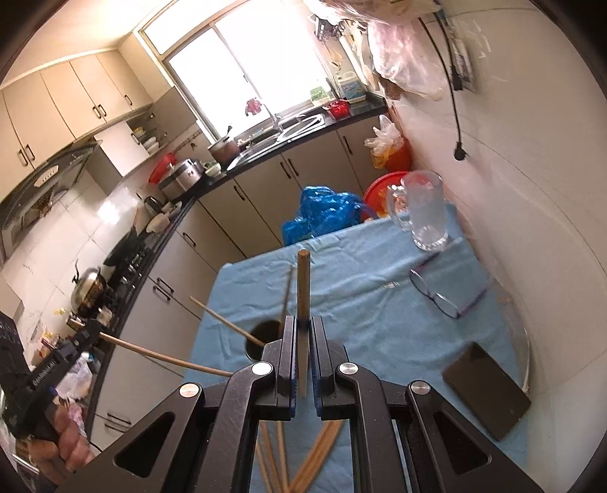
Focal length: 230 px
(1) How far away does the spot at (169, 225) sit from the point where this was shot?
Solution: 1.34 m
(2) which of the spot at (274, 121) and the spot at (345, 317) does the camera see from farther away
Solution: The spot at (274, 121)
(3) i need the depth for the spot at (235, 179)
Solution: 1.46 m
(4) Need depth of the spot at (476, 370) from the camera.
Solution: 0.24 m
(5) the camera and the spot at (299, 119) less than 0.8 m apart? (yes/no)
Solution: No
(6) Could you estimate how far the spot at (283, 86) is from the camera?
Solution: 1.47 m
